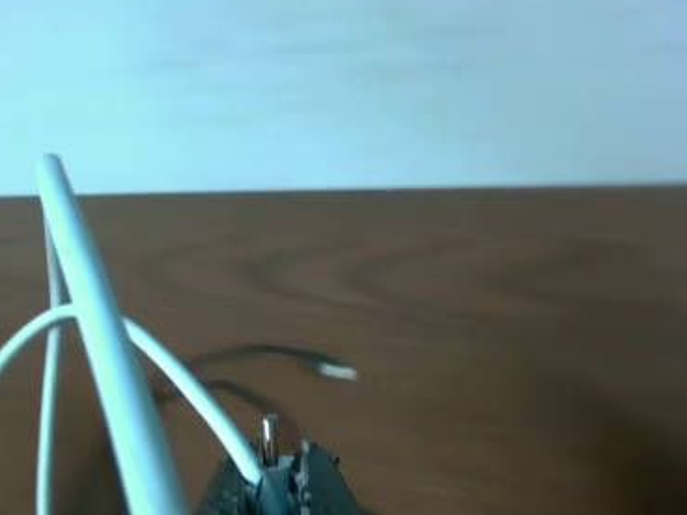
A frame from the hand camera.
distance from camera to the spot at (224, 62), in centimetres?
49.3 cm
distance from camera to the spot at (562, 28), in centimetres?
42.6 cm
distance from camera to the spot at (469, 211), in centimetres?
51.3 cm
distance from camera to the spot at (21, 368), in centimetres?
48.0 cm
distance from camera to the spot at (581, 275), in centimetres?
44.8 cm
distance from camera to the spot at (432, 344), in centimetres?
42.8 cm
